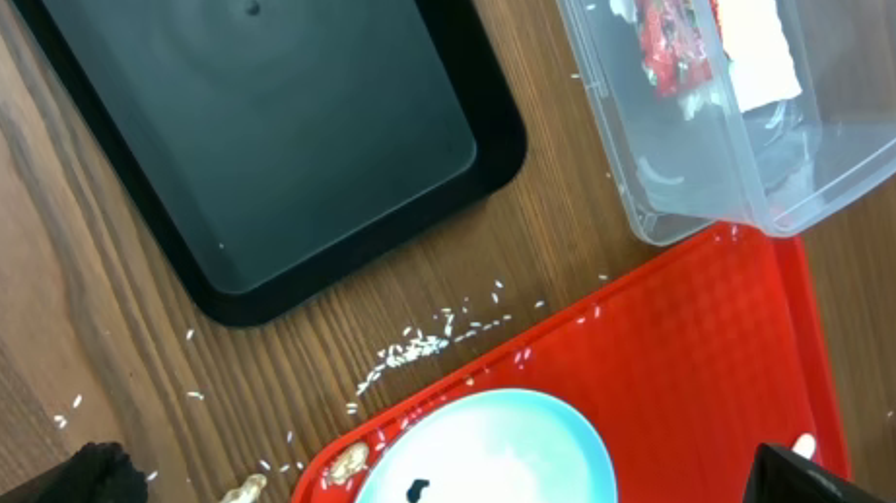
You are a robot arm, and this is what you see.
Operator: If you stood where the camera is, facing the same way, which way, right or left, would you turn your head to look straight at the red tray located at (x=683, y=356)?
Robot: right
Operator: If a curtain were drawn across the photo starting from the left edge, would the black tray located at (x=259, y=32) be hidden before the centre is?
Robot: yes
